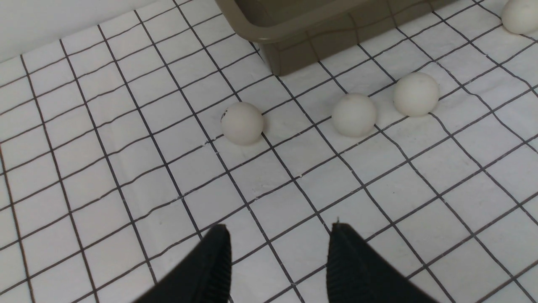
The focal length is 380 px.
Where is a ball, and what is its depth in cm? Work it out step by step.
Location: (354, 112)
Edges: (332, 115), (376, 115)
Span in the image = 376 − 332 = 44 px
Physical span ≈ 3.9 cm
Depth = focal length × physical span ÷ span in the image = 380 × 3.9 ÷ 44 = 33.7 cm
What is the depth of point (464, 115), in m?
0.359
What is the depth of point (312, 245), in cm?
31.2
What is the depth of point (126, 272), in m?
0.314
